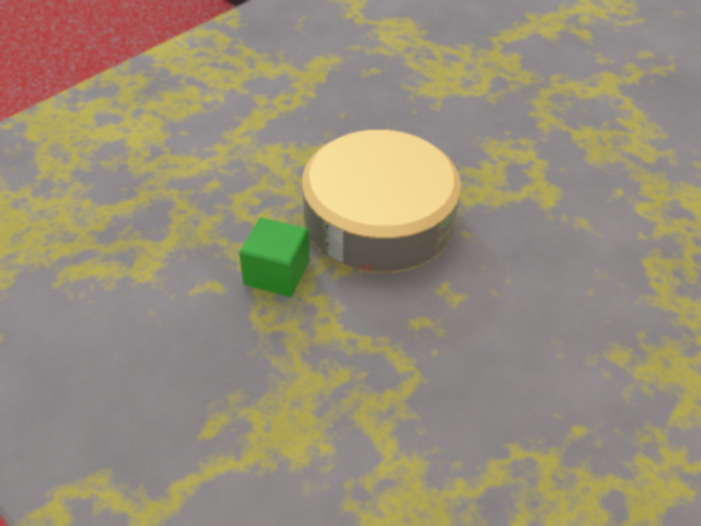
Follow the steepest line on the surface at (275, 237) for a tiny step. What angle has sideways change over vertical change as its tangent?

90 deg

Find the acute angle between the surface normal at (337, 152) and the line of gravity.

0 deg

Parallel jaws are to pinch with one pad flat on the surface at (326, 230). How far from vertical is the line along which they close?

90 deg

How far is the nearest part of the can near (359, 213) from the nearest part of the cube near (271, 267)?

7 mm

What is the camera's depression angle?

48 deg

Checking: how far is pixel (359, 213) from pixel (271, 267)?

52 mm

